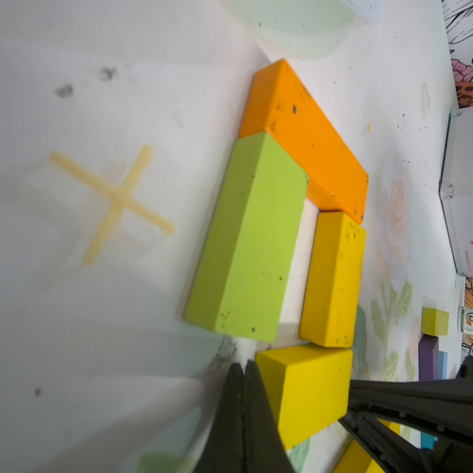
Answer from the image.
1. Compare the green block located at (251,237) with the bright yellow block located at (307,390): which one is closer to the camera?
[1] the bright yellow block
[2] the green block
[2]
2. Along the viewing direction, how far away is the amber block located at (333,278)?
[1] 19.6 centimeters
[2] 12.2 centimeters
[2]
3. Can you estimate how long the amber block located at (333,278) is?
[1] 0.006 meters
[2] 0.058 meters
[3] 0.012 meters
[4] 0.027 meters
[2]
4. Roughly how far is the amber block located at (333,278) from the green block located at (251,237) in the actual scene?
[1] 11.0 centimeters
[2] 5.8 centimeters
[2]
